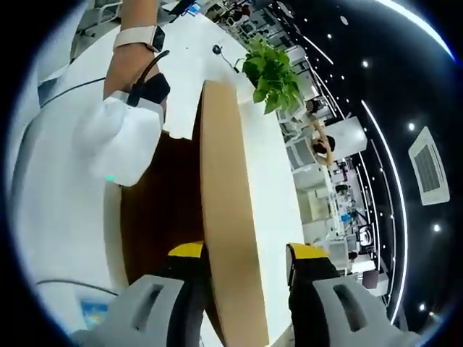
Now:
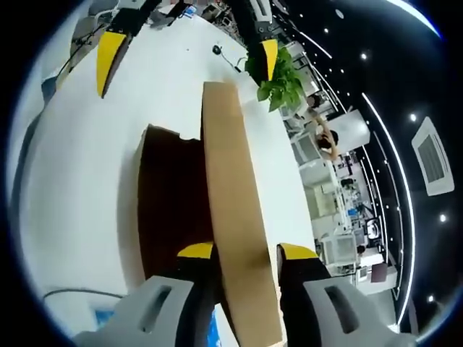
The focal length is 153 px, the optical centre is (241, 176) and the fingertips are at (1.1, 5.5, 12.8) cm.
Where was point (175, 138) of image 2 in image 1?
[165, 136]
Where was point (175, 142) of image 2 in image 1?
[165, 140]
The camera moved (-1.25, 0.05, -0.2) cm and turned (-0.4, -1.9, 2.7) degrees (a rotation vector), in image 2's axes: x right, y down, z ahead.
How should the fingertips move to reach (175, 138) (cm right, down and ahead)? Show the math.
In image 1: (165, 136)
Lens distortion: too large to triangulate
Depth ~ 23.8 cm
Right of the camera ~ -11.3 cm
Down from the camera ~ -6.5 cm
From the fingertips = (right, down, depth) - fingertips = (-11.3, -6.5, 23.8) - (1.1, 5.5, 12.8) = (-12.4, -12.0, 11.0) cm
Between the fingers? no
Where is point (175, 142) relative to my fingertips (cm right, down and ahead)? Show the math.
In image 1: (165, 140)
Lens distortion: too large to triangulate
Depth ~ 24.2 cm
Right of the camera ~ -11.4 cm
Down from the camera ~ -5.9 cm
From the fingertips = (right, down, depth) - fingertips = (-11.4, -5.9, 24.2) - (1.1, 5.5, 12.8) = (-12.5, -11.4, 11.4) cm
Between the fingers? no
